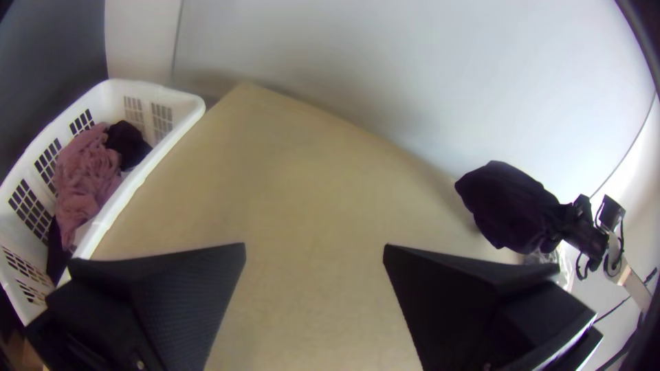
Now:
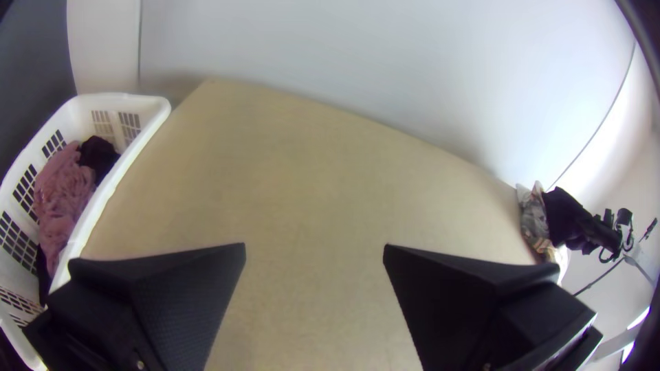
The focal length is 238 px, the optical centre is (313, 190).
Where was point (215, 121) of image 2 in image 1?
[246, 127]
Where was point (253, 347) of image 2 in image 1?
[258, 342]
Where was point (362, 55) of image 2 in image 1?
[392, 78]
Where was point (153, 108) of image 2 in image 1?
[188, 105]
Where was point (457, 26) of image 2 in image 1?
[486, 59]
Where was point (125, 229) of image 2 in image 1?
[151, 218]
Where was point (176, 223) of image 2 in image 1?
[201, 220]
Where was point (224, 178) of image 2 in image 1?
[250, 183]
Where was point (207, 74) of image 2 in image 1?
[241, 77]
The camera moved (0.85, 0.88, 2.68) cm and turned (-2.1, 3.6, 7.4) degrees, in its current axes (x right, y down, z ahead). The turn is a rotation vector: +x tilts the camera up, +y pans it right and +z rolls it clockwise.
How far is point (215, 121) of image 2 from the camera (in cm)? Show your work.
Same point in image 1: (246, 127)
Lens distortion: too large to triangulate
Estimated depth ≈ 41.2 cm
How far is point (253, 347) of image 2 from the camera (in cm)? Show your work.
Same point in image 1: (258, 342)
Lens distortion: too large to triangulate
Estimated depth ≈ 20.8 cm
